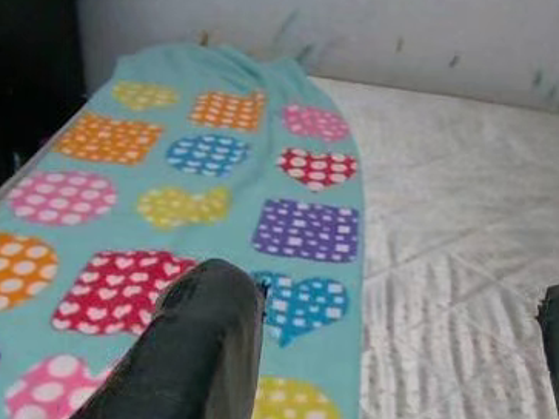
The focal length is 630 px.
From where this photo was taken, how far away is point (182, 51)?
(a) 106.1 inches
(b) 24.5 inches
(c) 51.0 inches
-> (c)
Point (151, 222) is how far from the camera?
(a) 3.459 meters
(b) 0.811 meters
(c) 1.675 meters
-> (b)
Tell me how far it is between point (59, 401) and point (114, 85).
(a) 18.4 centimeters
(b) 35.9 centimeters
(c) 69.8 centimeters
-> (c)
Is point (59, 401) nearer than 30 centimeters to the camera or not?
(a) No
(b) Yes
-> (a)
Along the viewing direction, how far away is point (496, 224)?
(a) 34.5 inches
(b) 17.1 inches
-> (a)
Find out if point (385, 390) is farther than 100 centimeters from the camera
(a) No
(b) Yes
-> (a)
